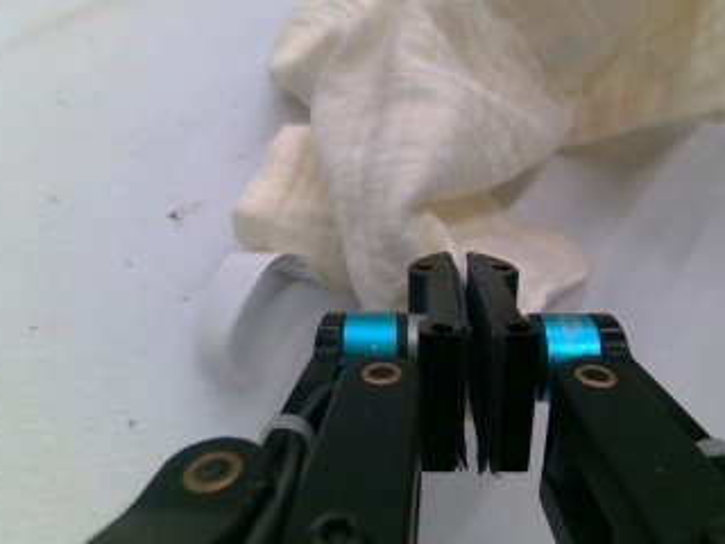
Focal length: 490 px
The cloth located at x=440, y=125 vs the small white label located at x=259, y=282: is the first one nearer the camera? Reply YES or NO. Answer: YES.
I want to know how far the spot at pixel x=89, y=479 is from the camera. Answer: 15.9 cm.
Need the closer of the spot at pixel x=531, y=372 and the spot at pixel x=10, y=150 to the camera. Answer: The spot at pixel x=531, y=372.
